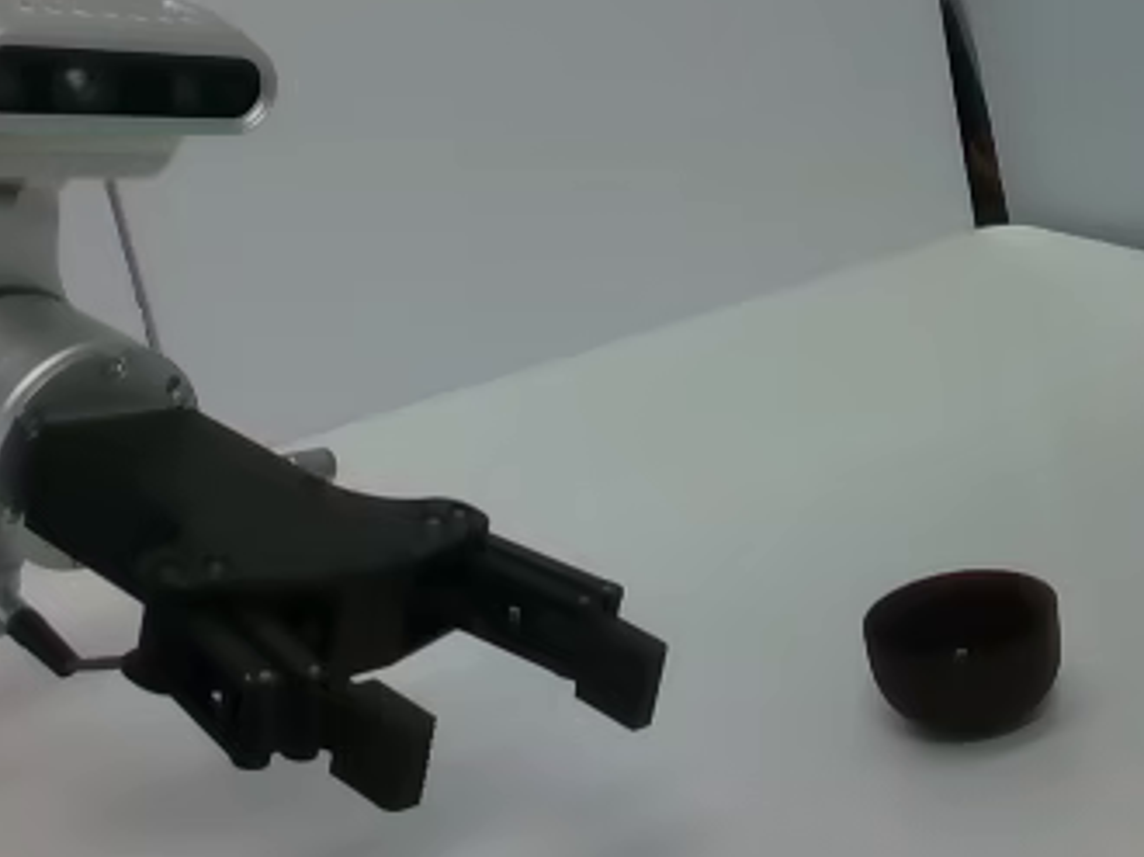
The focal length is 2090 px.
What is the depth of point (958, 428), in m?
0.768
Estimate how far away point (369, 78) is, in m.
0.901
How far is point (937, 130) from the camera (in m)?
1.030
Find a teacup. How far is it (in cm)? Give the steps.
Position in the image: (965, 647)
Edges: (868, 655), (1059, 655)
Size in the image = 1059 - 868 = 191 px
Physical size ≈ 4.8 cm
Distance from the camera = focal length * physical size / size in the image = 2090 * 4.8 / 191 = 52.5 cm
